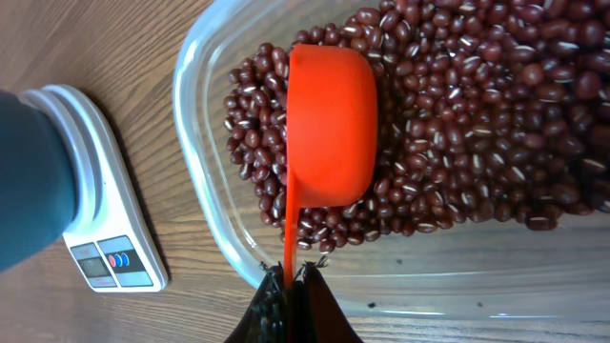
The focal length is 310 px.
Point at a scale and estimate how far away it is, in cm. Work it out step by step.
Location: (107, 234)
Opposite edges: (49, 85), (129, 291)
Span in pixels = √((129 - 49)² + (291 - 85)²) = 221 px
Real span ≈ 21.4 cm
Distance = focal length · real span / span in pixels = 310 · 21.4 / 221 = 30.0 cm
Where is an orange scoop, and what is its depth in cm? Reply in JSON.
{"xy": [331, 143], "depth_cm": 9.7}
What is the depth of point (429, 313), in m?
0.167
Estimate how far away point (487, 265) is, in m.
0.146
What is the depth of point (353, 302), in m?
0.192
